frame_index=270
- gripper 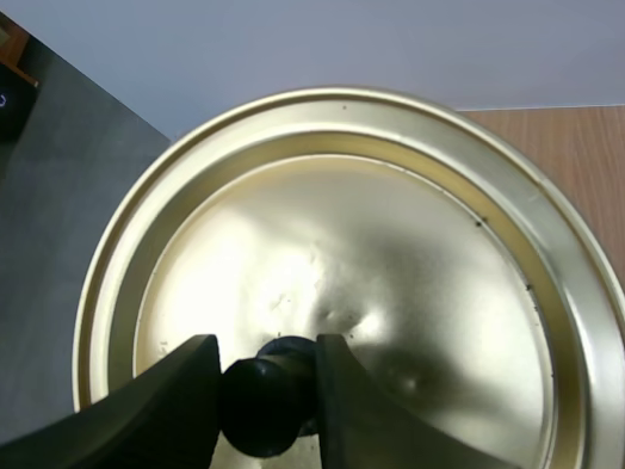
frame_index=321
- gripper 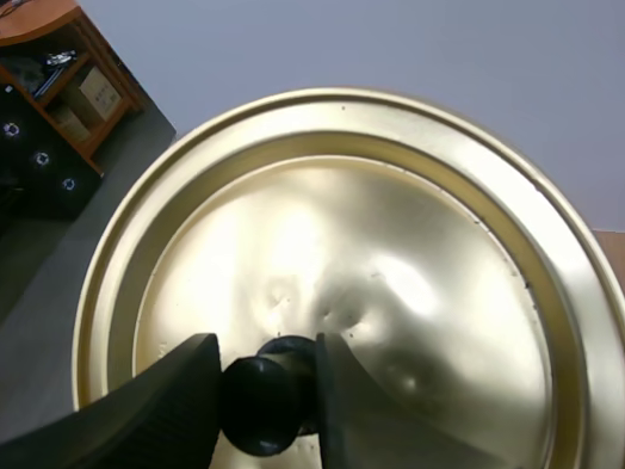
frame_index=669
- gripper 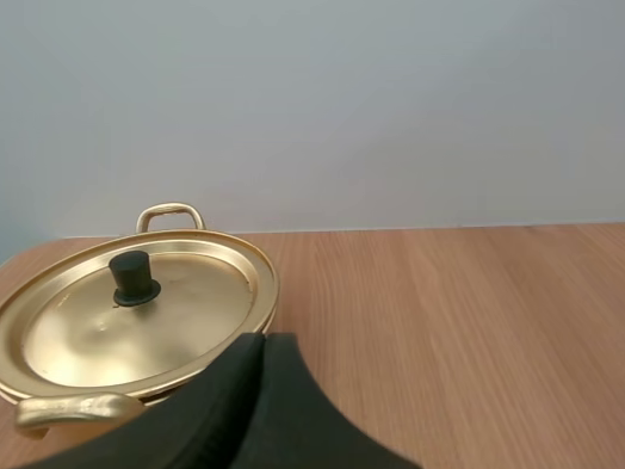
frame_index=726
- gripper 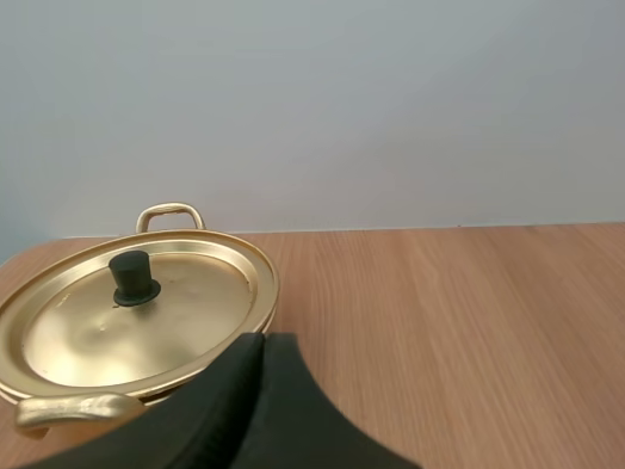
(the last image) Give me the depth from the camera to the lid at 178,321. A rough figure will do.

25 centimeters.

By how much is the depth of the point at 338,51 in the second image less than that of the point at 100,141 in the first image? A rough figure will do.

128 centimeters.

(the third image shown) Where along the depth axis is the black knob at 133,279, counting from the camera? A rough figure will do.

26 centimeters.

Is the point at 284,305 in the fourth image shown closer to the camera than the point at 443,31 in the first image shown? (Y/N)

N.

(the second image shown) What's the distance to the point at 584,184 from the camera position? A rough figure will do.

44 centimeters.

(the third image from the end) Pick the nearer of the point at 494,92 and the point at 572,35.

The point at 572,35.

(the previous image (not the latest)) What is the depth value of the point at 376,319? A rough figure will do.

36 centimeters.

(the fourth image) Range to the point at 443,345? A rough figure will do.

33 centimeters.

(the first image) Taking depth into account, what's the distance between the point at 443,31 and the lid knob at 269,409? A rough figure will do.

29 centimeters.

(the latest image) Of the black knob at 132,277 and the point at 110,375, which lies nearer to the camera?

The point at 110,375.

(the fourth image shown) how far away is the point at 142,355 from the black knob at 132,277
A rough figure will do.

5 centimeters.

